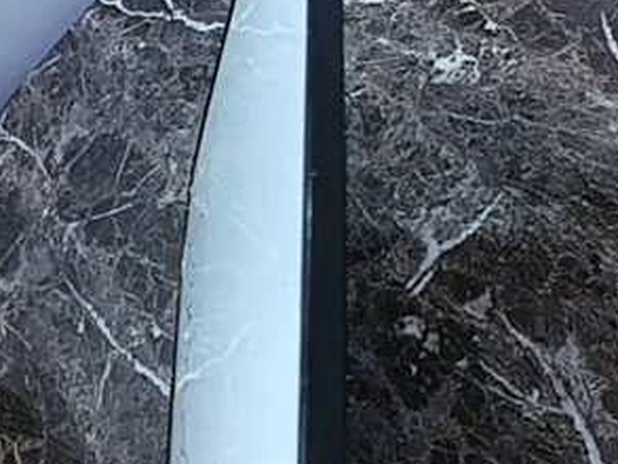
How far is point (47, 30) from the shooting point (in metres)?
0.70

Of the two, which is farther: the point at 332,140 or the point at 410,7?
the point at 410,7

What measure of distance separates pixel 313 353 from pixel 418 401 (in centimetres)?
25.8

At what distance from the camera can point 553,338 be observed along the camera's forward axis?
319mm

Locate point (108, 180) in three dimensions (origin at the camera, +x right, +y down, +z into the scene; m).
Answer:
(-0.151, -0.038, 0.530)

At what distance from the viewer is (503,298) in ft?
1.12

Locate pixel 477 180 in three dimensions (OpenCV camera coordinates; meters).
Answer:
(0.089, -0.027, 0.373)

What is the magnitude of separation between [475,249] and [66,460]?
28.7 cm

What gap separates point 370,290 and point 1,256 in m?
0.34

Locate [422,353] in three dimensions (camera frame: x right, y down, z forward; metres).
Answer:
(0.056, 0.060, 0.349)

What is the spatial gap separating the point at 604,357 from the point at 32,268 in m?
0.42

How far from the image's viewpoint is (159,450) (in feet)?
1.32

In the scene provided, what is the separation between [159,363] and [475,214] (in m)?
0.21

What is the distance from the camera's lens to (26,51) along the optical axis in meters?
0.70

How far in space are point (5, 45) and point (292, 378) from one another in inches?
27.19

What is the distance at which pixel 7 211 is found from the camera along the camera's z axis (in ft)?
1.91

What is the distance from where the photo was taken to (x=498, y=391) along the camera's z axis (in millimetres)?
322

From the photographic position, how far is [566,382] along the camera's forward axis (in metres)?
0.31

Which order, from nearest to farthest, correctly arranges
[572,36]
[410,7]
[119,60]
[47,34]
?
[572,36] → [410,7] → [119,60] → [47,34]

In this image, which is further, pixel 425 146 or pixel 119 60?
pixel 119 60

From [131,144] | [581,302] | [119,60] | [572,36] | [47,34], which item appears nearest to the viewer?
[581,302]

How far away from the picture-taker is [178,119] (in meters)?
0.52

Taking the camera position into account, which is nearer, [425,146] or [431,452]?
[431,452]
